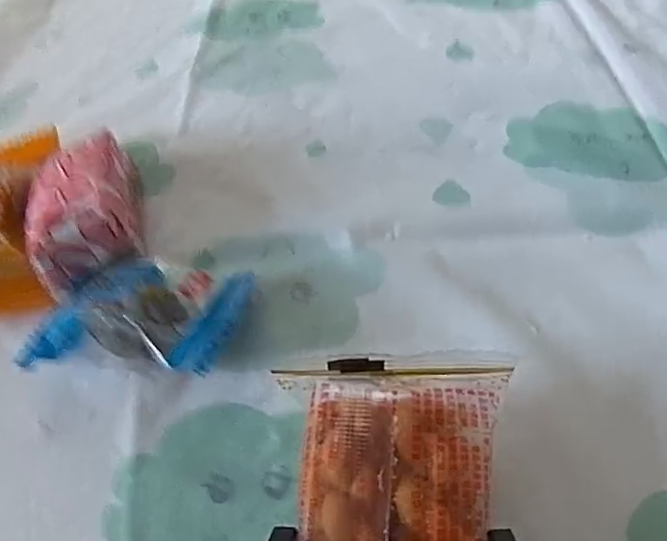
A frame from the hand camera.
From the table at (594, 11) to point (611, 391) it is 0.205 metres.
From point (574, 198) to point (487, 127) it is 0.042 metres.
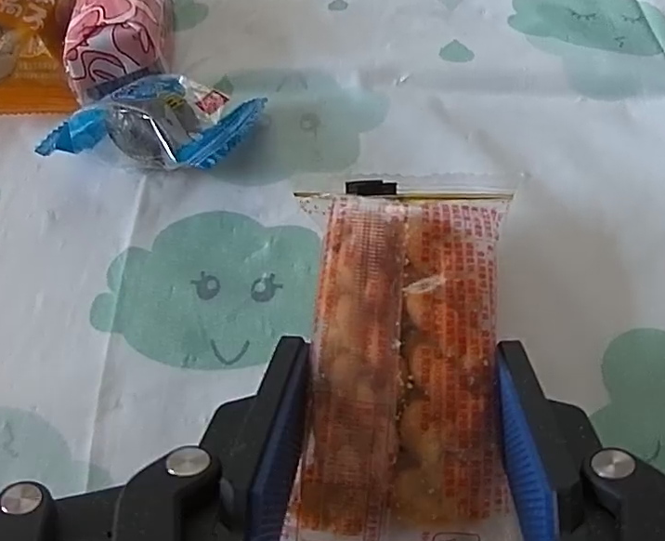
From the blue candy at (152, 129) to the orange packet at (8, 50) it is 0.080 metres.
From the pink wrapped sweet at (120, 32) to point (537, 38) it is 0.142 metres.
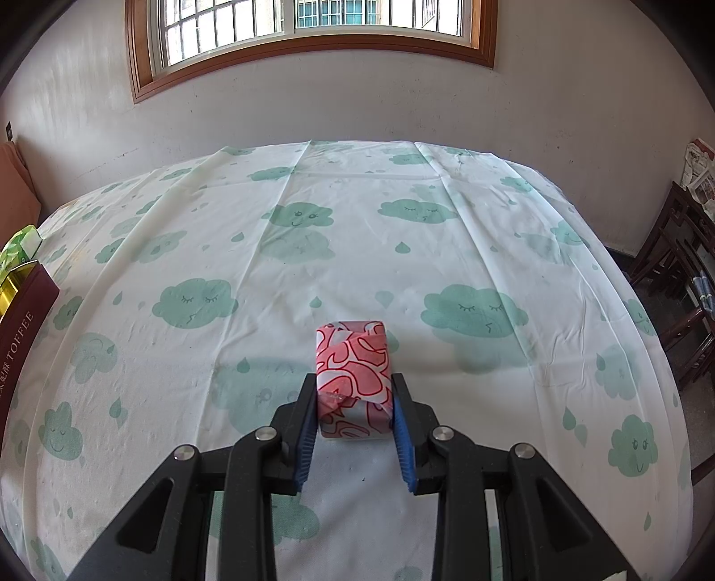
From the pink-and-white wrapped block at (353, 371) to point (447, 293) it is 0.093 metres.
From point (280, 532) to point (423, 420) it is 0.078 metres.
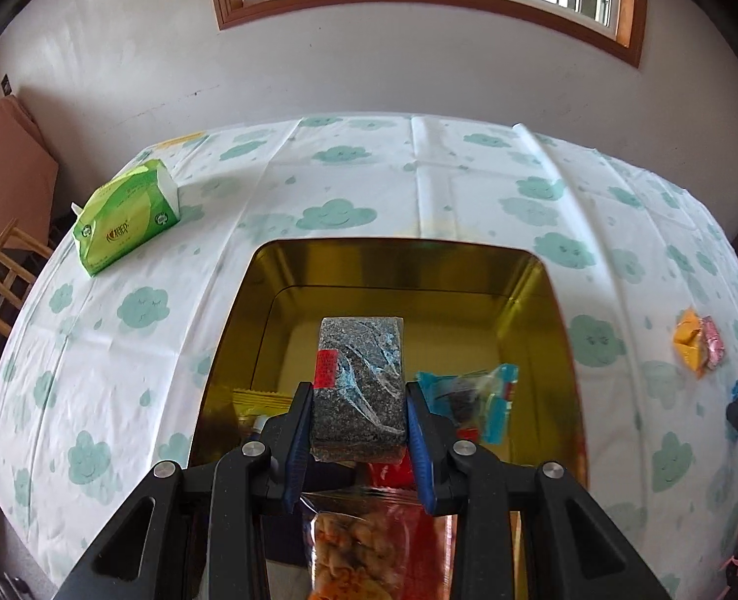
From the open gold-lined tin at (397, 260) to the green tissue pack at (128, 216) it is 0.280 metres.
From point (585, 491) to the blue-edged packet at (480, 401) it is 0.088 metres.
